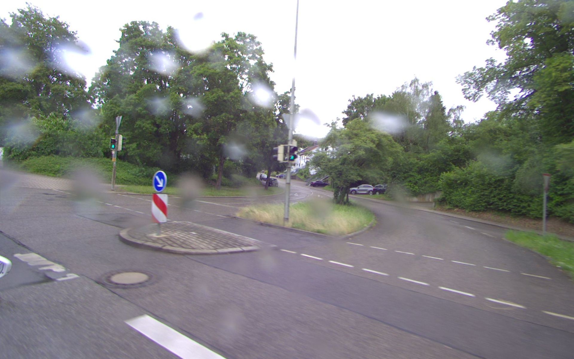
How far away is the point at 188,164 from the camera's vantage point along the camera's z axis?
98.9 feet

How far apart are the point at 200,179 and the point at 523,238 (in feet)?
89.6

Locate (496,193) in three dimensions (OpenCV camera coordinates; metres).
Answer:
(15.87, 0.41, 22.50)

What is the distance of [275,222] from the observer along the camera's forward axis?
10931 millimetres

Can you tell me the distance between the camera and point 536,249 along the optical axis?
1021 cm

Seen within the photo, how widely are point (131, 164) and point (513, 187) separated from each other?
29.1 meters

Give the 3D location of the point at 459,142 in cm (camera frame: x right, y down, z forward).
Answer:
(2100, -525, 3608)

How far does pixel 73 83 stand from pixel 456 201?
39.9m

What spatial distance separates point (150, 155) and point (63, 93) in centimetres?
994

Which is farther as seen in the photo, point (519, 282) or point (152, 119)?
point (152, 119)

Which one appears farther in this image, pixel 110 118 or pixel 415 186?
pixel 415 186

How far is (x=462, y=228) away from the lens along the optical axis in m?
16.6

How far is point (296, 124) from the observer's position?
36.6 ft

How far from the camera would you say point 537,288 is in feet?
18.8

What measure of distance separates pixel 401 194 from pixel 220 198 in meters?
23.2

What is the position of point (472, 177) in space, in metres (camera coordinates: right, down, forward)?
(17.04, -0.86, 27.32)

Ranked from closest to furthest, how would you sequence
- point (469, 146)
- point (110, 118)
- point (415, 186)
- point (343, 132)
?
point (343, 132) < point (110, 118) < point (469, 146) < point (415, 186)

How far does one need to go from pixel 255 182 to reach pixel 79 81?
25053 millimetres

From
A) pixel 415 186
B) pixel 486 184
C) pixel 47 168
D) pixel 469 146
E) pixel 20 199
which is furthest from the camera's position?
pixel 415 186

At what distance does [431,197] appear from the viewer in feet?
114

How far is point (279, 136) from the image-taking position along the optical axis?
1522 inches

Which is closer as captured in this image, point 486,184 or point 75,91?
point 486,184

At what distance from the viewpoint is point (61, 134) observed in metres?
21.2
